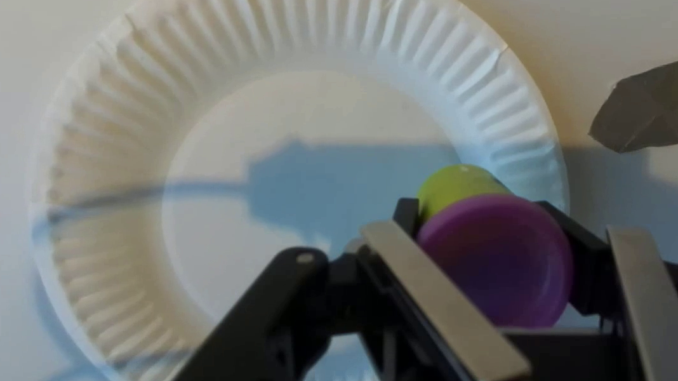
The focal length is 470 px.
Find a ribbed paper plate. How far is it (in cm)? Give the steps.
Location: (287, 32)
Opposite edges: (33, 243), (499, 38)
Size in the image = sqrt((499 - 33)^2 + (243 - 38)^2) = 509 px
Real size: about 20.4 cm
Distance from the camera = focal length * real size / size in the image = 470 * 20.4 / 509 = 18.8 cm
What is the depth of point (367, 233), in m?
0.121
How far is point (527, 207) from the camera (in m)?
0.127
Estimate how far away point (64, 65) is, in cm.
18.7
